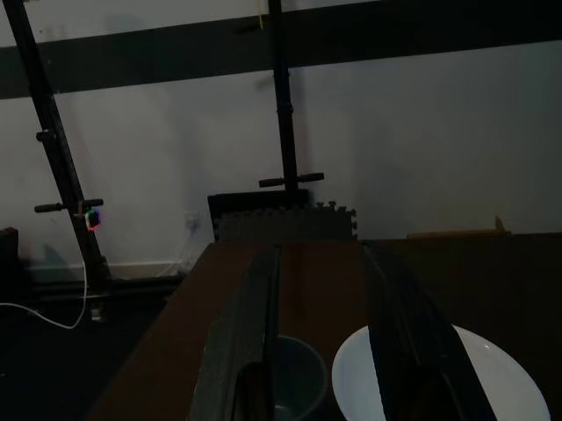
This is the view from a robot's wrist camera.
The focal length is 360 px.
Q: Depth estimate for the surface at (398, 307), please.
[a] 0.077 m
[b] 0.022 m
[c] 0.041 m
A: [a]
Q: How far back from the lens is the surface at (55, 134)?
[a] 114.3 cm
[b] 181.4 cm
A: [a]
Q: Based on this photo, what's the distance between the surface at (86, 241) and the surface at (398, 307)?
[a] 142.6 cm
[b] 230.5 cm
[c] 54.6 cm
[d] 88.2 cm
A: [a]
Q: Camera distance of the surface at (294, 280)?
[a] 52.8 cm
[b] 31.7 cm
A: [a]
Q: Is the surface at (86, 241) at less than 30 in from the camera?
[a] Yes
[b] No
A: [b]
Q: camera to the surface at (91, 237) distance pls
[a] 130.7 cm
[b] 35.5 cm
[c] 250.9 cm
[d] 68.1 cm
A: [a]
